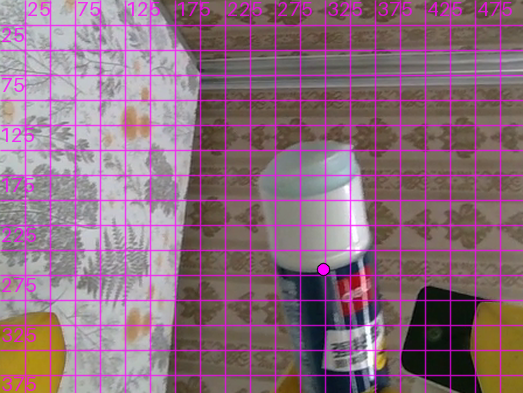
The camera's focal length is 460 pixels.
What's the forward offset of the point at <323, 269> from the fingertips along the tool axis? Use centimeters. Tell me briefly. Estimated 1.1 centimeters.
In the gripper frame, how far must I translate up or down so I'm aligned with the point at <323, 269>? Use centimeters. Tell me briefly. Approximately 0.7 centimeters up.
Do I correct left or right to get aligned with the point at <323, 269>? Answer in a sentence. It's right for the point at <323, 269>.
